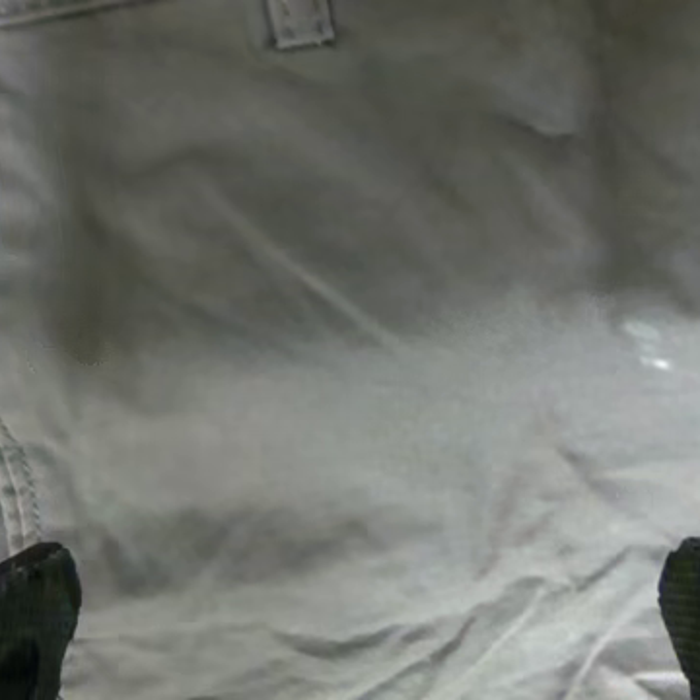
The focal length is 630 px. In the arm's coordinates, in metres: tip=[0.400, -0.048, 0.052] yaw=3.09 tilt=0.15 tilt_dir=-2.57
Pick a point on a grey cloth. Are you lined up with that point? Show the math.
Grey cloth: pixel (455, 302)
Where the gripper would land: (340, 399)
Error right in the image ~ 0.026 m
Error up in the image ~ 0.023 m
Image right, in the arm's axes = (cos(yaw), sin(yaw)) = (cos(3.09), sin(3.09)) = (-0.999, 0.052)
Image up, in the arm's axes = (-sin(yaw), cos(yaw)) = (-0.052, -0.999)
Move = error right * image right + error up * image up = 0.026 * (-0.999, 0.052) + 0.023 * (-0.052, -0.999) = (-0.027, -0.022) m
Goal = tip + move = (0.400, -0.048) + (-0.027, -0.022) = (0.373, -0.070) m
Distance to move = sqrt((-0.027)**2 + (-0.022)**2) = 0.035 m
Lined up (within 0.02 m)? 0.035 >= 0.02, so no
